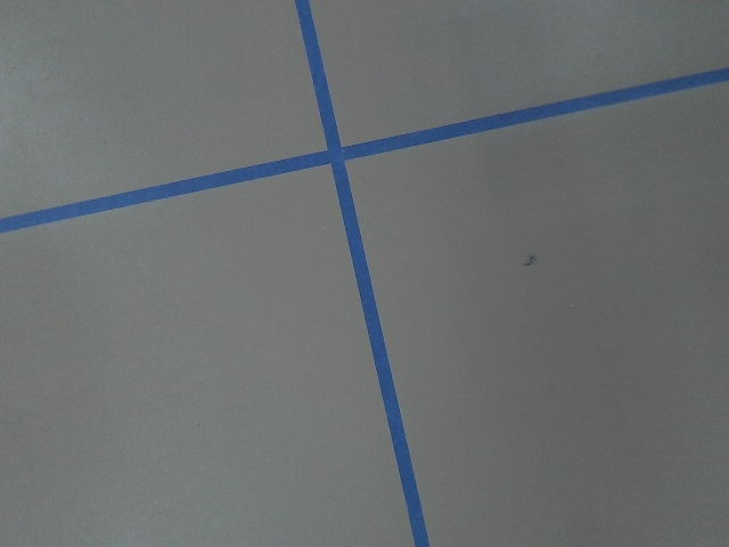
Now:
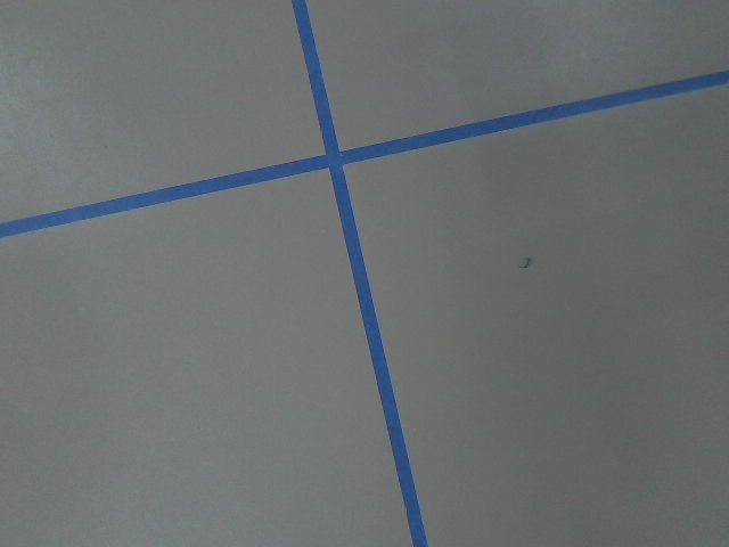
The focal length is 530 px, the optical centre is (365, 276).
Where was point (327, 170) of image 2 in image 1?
[329, 166]
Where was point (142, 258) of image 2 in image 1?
[142, 254]
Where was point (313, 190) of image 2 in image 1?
[315, 186]
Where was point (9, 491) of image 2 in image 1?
[7, 489]
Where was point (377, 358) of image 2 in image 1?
[379, 355]
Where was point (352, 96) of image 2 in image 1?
[354, 91]
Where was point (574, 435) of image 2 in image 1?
[577, 434]
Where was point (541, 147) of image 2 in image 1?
[544, 143]
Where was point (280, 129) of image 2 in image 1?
[282, 124]
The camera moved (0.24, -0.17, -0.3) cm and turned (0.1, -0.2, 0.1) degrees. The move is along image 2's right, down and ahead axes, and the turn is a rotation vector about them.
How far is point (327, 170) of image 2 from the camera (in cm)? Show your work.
In image 1: (329, 166)
Lens distortion: small
Without the rotation = (329, 166) rotated by (-0.1, 0.2, -0.1) degrees = (331, 167)
Parallax in x = 331 - 327 = 4 px, too small to triangulate
Depth by eye ≈ 38.4 cm
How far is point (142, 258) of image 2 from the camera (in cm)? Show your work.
In image 1: (142, 254)
Lens distortion: small
Without the rotation = (142, 254) rotated by (-0.1, 0.2, -0.1) degrees = (144, 255)
Parallax in y = 255 - 258 = -3 px, too small to triangulate
Depth by eye ≈ 37.7 cm
